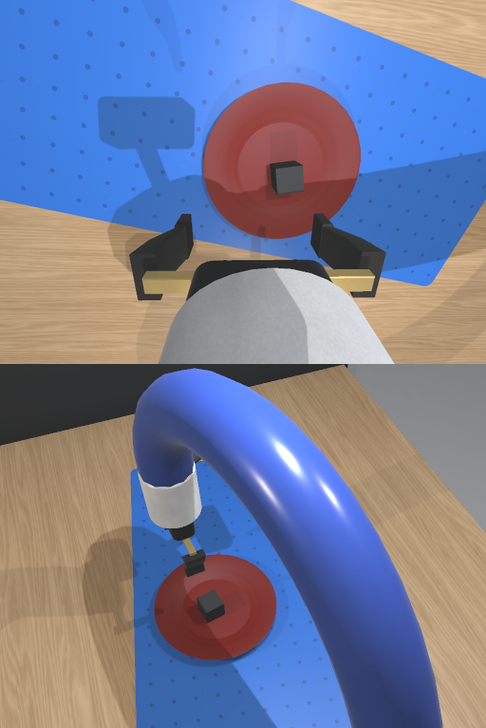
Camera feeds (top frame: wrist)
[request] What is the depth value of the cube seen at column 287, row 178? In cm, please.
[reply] 22.5 cm
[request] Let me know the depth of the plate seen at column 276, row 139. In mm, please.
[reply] 243 mm
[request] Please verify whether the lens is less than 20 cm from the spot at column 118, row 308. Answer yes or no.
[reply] No
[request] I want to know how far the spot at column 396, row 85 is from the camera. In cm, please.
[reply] 23.8 cm
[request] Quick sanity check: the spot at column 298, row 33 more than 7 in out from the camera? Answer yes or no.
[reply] Yes
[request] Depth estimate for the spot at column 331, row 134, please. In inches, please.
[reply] 9.4 in
